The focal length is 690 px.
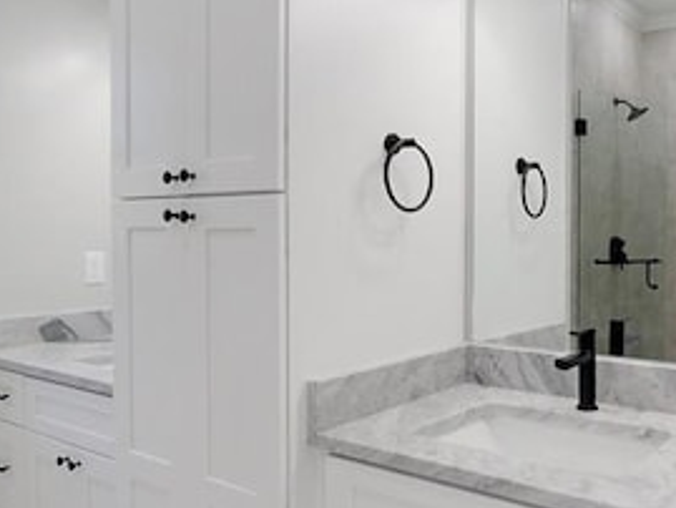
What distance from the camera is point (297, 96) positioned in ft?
4.89

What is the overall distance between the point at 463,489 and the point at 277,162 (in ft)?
2.46

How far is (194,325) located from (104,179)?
153cm

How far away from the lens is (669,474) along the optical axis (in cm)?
117

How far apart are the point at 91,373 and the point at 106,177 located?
106 cm

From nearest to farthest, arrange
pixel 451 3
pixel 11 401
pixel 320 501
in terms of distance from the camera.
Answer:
pixel 320 501
pixel 451 3
pixel 11 401

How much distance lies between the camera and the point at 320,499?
5.06 feet

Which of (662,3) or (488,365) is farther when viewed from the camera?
(488,365)

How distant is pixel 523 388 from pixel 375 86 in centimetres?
88

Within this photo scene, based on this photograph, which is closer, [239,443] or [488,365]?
[239,443]

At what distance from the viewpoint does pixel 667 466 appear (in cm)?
121

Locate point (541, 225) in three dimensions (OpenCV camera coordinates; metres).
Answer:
(0.57, -0.08, 1.86)

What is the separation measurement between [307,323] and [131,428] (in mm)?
646

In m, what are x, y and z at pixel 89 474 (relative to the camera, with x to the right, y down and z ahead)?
(-0.69, 0.63, 2.15)

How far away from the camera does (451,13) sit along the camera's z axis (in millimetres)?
1866

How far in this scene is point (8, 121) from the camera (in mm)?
2778

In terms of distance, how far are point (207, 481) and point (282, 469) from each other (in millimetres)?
255

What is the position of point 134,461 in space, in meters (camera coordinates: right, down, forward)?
(-0.49, 0.52, 1.87)

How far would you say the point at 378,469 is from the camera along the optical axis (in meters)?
1.42

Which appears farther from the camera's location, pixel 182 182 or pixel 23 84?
pixel 23 84

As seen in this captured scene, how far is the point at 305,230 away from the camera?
1.51 metres

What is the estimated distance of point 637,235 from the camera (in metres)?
1.66

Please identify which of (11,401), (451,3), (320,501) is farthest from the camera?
(11,401)
